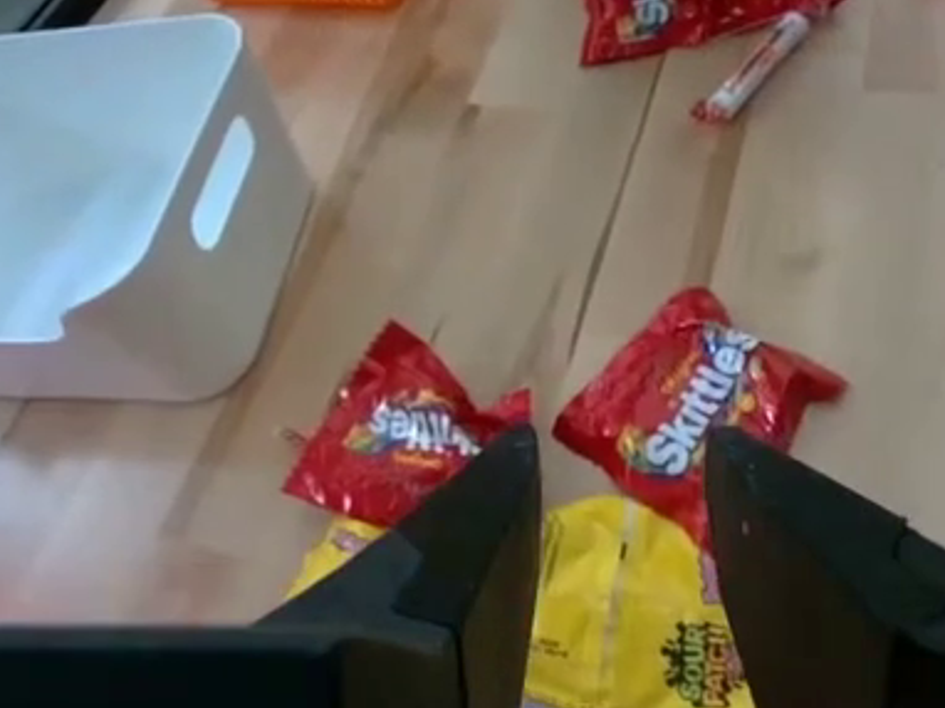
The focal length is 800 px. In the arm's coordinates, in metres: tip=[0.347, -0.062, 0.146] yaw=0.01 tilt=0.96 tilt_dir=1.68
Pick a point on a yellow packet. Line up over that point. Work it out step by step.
Yellow packet: pixel (622, 634)
Going straight down, the gripper lands at: (665, 673)
Offset right in the picture ≈ -0.012 m
Offset up in the picture ≈ 0.010 m
Picture right, in the arm's axes = (cos(yaw), sin(yaw)) = (cos(0.01), sin(0.01)) = (1.000, 0.010)
Picture up, in the arm's axes = (-sin(yaw), cos(yaw)) = (-0.010, 1.000)
Move = offset right × picture right + offset up × picture up = -0.012 × (1.000, 0.010) + 0.010 × (-0.010, 1.000) = (-0.012, 0.010) m
Target = tip + move = (0.347, -0.062) + (-0.012, 0.010) = (0.335, -0.052) m
Length of the move = √((-0.012)² + 0.010²) = 0.016 m
Lined up already (within 0.02 m)? 0.016 < 0.02, so yes
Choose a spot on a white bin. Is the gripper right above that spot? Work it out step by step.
White bin: pixel (1, 214)
Going straight down, the gripper lands at: (665, 673)
Offset right in the picture ≈ -0.304 m
Offset up in the picture ≈ 0.216 m
Picture right, in the arm's axes = (cos(yaw), sin(yaw)) = (cos(0.01), sin(0.01)) = (1.000, 0.010)
Picture up, in the arm's axes = (-sin(yaw), cos(yaw)) = (-0.010, 1.000)
Move = offset right × picture right + offset up × picture up = -0.304 × (1.000, 0.010) + 0.216 × (-0.010, 1.000) = (-0.306, 0.213) m
Target = tip + move = (0.347, -0.062) + (-0.306, 0.213) = (0.041, 0.151) m
Length of the move = √((-0.306)² + 0.213²) = 0.373 m
Lined up (within 0.02 m)? 0.373 ≥ 0.02, so no
